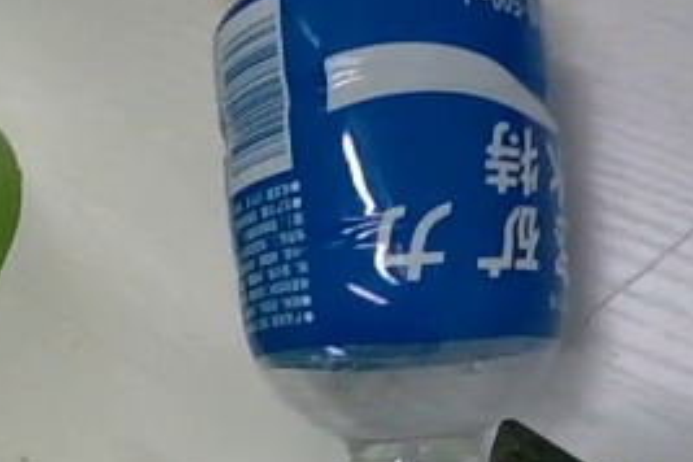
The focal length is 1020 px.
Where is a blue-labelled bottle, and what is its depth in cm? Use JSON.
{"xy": [390, 131], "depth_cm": 17.3}
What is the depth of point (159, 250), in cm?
26.2
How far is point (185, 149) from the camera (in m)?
0.261
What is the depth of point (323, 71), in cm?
17.7
